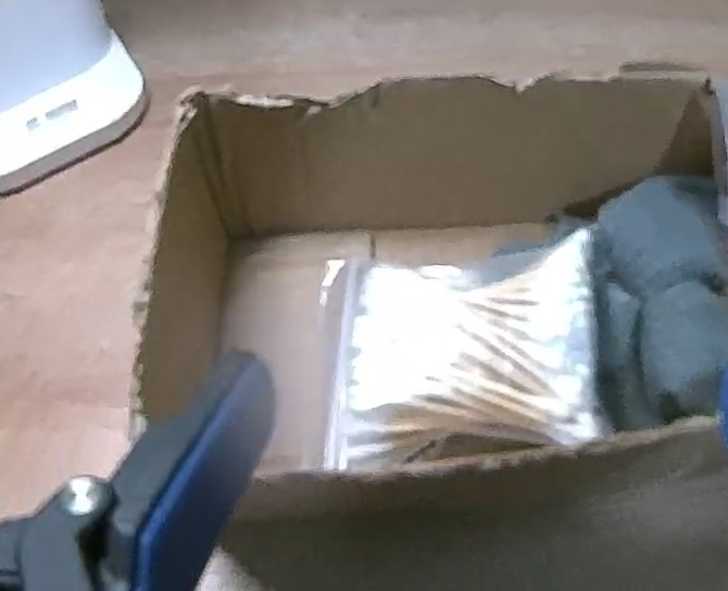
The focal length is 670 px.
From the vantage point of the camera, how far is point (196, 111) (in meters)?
0.197

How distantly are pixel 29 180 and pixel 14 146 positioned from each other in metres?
0.019

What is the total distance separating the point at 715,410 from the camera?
17.2cm

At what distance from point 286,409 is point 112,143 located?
0.522 ft

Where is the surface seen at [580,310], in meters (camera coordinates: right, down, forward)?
(0.062, 0.005, 0.185)

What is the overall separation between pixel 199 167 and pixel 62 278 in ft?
0.280

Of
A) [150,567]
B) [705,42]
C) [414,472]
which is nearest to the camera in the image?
[150,567]

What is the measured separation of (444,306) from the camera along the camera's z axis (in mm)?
194

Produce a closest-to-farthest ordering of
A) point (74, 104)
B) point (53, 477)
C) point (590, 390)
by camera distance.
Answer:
1. point (590, 390)
2. point (53, 477)
3. point (74, 104)

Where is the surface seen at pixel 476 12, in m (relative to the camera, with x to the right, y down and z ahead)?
(0.061, -0.159, 0.347)

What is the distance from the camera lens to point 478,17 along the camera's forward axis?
1.129 ft

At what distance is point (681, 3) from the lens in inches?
13.91

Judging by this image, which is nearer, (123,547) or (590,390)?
(123,547)

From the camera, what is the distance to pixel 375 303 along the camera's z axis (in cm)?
19.7

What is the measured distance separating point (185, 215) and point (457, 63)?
0.185m

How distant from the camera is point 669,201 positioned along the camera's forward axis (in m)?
0.212

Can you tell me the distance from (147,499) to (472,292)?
13.2 centimetres

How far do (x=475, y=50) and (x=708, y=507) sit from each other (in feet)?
0.813

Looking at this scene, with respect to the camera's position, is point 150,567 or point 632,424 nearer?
point 150,567

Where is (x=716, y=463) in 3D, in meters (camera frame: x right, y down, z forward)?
(0.101, 0.053, 0.173)

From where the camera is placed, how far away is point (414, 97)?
0.202 metres

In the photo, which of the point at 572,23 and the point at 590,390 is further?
the point at 572,23

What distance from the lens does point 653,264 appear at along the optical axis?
19.6cm
